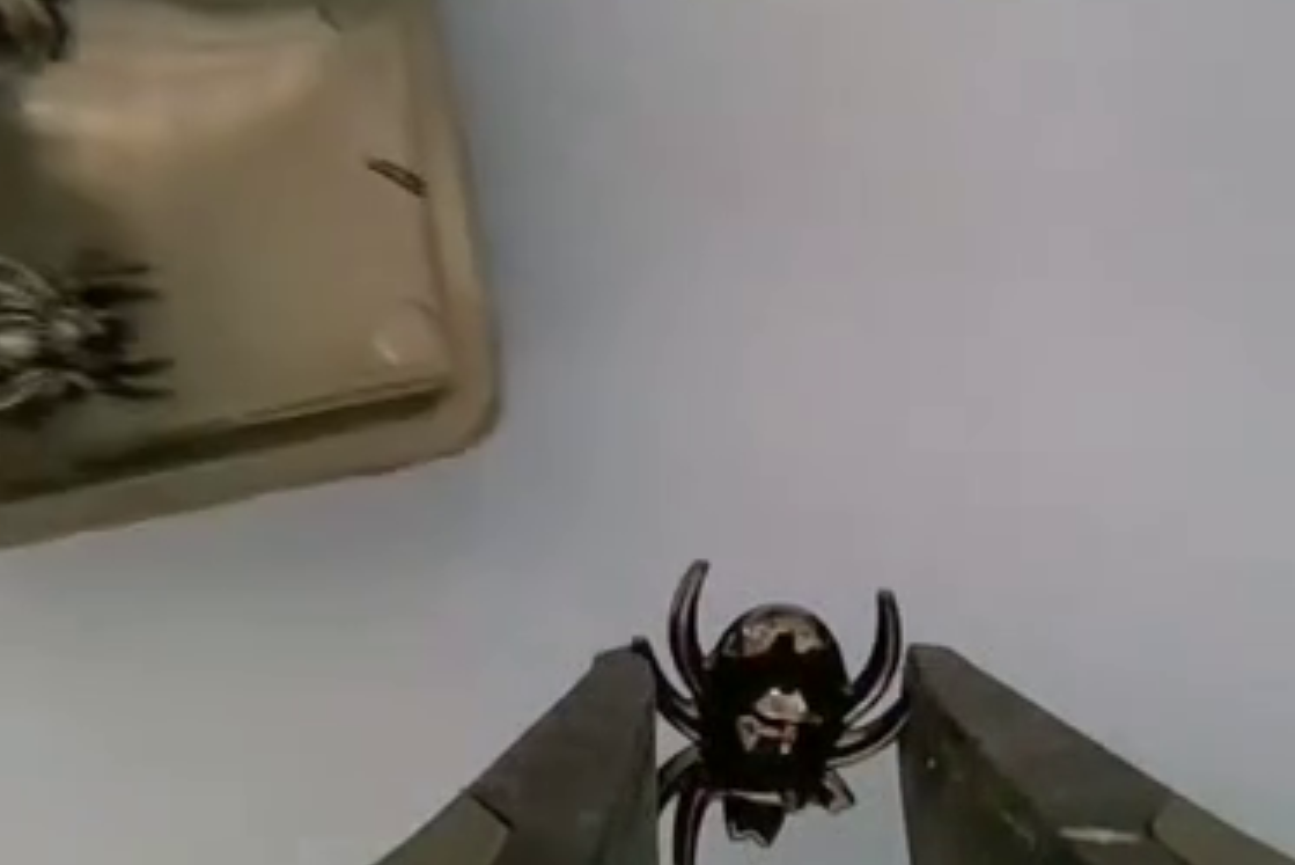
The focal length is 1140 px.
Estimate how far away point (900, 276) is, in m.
0.165
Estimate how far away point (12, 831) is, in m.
0.182
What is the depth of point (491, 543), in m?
0.172
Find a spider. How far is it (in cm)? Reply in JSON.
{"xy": [50, 328], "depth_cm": 17.5}
